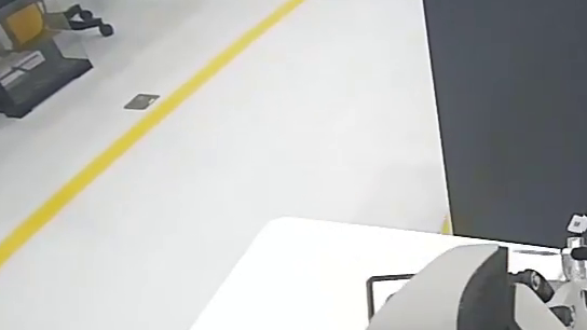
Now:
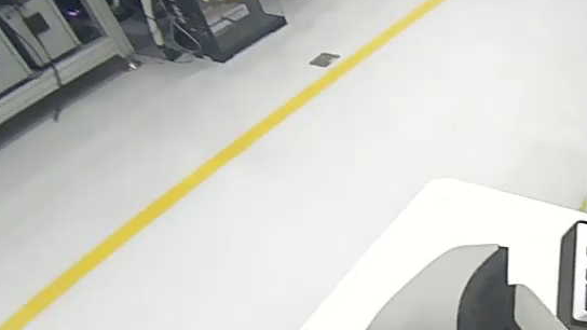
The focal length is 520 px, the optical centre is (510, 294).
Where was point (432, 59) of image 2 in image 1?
[266, 90]
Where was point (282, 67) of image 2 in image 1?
[92, 115]
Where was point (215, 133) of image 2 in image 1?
[20, 198]
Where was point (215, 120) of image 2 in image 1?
[18, 183]
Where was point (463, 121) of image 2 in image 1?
[309, 151]
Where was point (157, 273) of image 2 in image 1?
out of view
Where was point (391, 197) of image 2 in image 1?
[240, 242]
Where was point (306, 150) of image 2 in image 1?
[134, 203]
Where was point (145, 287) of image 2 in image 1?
out of view
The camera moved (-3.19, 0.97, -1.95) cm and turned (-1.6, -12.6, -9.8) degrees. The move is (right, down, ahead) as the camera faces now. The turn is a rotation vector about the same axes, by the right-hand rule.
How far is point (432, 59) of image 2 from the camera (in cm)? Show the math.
In image 1: (266, 90)
Lens distortion: small
Corrected for the turn = (266, 90) rotated by (1.6, 12.6, 9.8) degrees = (428, 60)
Disparity in x = 428 - 432 = -4 px, too small to triangulate
Depth by eye ≈ 244.1 cm
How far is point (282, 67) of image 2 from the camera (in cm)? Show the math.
In image 1: (92, 115)
Lens distortion: too large to triangulate
Depth by eye ≈ 252.4 cm
